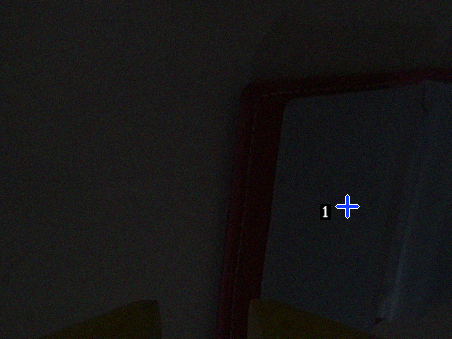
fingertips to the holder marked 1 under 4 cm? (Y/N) N
